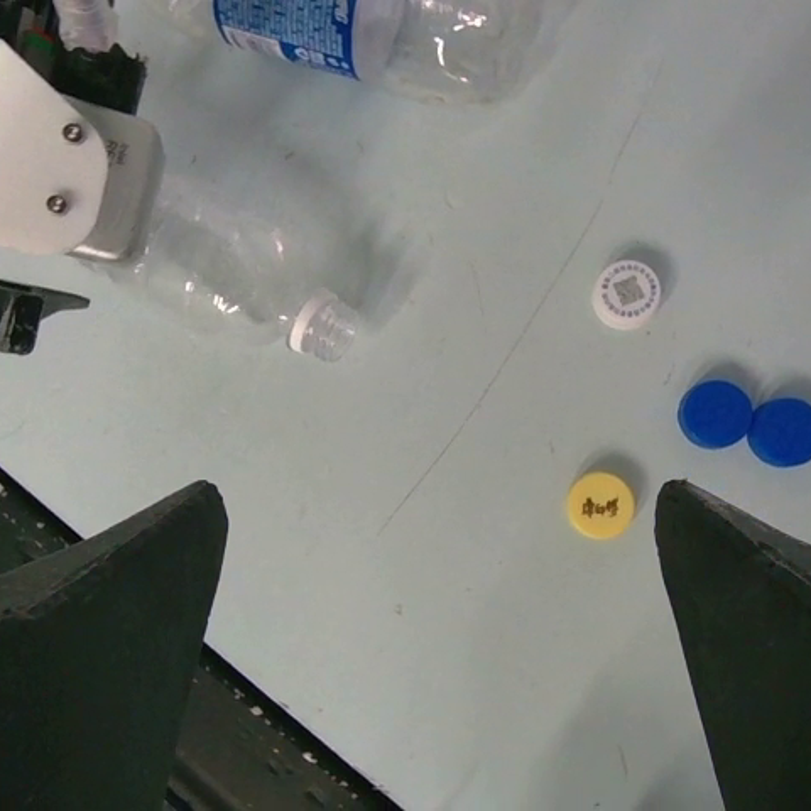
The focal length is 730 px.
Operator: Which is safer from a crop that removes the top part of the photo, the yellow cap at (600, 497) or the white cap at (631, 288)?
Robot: the yellow cap
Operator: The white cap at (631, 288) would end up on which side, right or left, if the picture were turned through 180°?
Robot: left
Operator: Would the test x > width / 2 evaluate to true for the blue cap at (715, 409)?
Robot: yes
